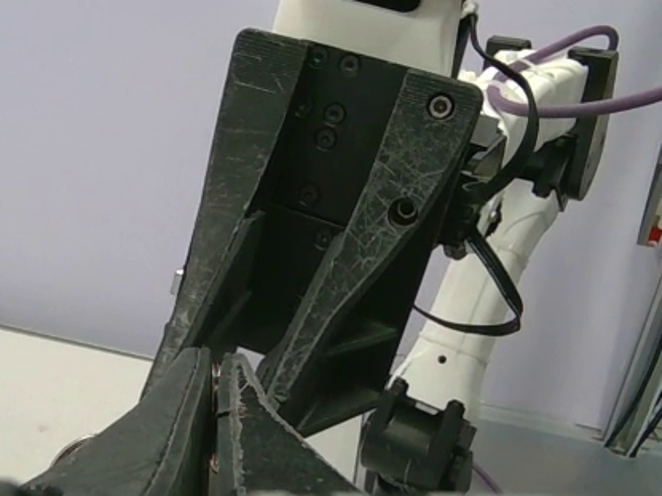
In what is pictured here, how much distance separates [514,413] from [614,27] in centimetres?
45.1

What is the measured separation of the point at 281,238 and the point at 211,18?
25.44 inches

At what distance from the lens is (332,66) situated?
0.684ft

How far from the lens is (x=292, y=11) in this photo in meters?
0.216

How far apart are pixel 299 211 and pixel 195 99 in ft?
2.125

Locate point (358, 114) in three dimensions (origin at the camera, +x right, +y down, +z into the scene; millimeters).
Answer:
(7, -39, 208)

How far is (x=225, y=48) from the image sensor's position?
31.47 inches

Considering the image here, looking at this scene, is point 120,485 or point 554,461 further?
point 554,461

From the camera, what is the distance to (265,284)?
0.712 ft

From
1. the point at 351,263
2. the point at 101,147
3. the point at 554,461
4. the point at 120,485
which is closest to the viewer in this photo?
the point at 120,485

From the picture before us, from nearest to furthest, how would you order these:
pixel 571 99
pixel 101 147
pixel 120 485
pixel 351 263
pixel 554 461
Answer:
pixel 120 485, pixel 351 263, pixel 571 99, pixel 554 461, pixel 101 147

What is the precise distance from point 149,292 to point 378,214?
75.1cm

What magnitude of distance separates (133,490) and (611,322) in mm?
847

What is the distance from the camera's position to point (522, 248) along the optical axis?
0.552 meters

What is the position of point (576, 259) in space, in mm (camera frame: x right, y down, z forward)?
(276, 14, 829)

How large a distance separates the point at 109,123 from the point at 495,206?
527 mm

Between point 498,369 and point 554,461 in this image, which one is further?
point 498,369

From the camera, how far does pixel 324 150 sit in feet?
0.693

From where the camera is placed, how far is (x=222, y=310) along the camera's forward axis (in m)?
0.181

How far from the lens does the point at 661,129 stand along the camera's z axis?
0.783 metres

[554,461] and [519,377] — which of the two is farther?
[519,377]

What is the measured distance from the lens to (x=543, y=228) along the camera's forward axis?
559 mm

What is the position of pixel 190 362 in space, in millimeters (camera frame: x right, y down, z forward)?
(-27, 22, 129)
